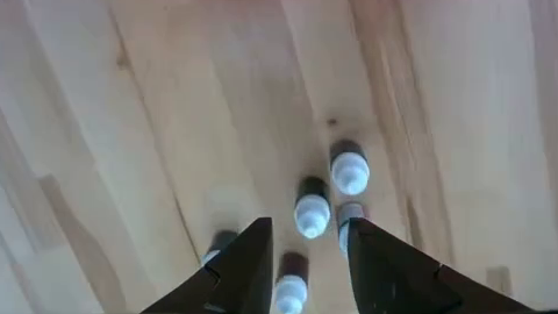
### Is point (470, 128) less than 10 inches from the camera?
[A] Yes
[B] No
A

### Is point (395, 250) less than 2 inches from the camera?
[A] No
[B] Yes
A

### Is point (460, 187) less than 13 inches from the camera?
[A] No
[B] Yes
B

